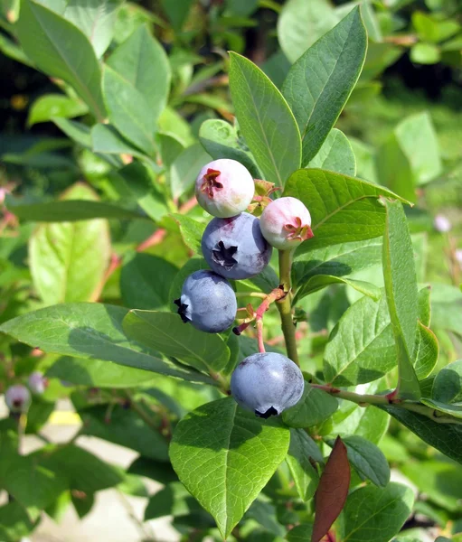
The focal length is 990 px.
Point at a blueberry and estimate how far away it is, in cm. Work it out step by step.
Pixel: (267, 384)
Edges: (231, 385), (304, 383)
Apparent span = sqrt((304 - 231)^2 + (385 - 383)^2) = 73 px
Actual span ≈ 1.5 cm
Depth = focal length * actual span / apparent span = 990 * 1.5 / 73 = 20.3 cm
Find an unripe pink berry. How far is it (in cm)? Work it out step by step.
Pixel: (224, 188)
Edges: (211, 162), (238, 213)
Apparent span = sqrt((238 - 211)^2 + (213 - 162)^2) = 58 px
Actual span ≈ 1.2 cm
Depth = focal length * actual span / apparent span = 990 * 1.2 / 58 = 20.5 cm
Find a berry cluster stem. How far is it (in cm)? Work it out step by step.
Pixel: (287, 305)
Edges: (283, 250), (294, 362)
Apparent span = sqrt((294 - 283)^2 + (362 - 250)^2) = 113 px
Actual span ≈ 2.5 cm
Depth = focal length * actual span / apparent span = 990 * 2.5 / 113 = 21.9 cm
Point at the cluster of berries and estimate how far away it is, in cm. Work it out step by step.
Pixel: (240, 262)
Edges: (228, 159), (260, 415)
Apparent span = sqrt((260 - 228)^2 + (415 - 159)^2) = 258 px
Actual span ≈ 5.2 cm
Depth = focal length * actual span / apparent span = 990 * 5.2 / 258 = 20.0 cm
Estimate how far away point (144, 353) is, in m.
0.238
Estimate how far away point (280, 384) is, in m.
0.200
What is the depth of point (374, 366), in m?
0.241
